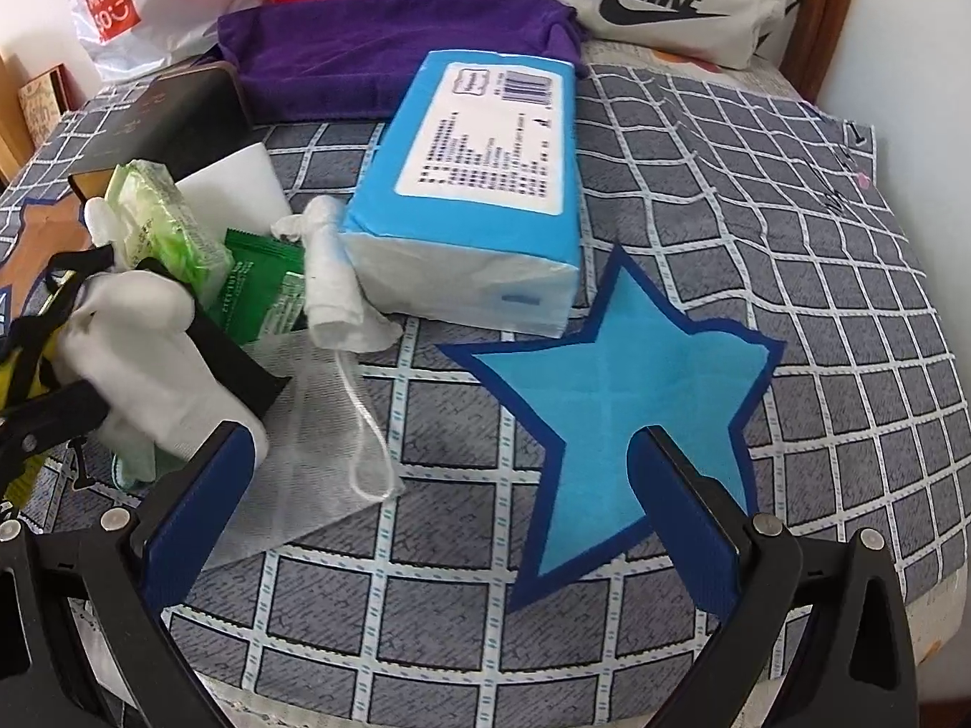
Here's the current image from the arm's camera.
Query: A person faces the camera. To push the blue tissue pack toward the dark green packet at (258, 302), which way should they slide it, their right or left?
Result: Right.
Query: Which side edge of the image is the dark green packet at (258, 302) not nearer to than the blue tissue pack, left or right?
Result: Right.
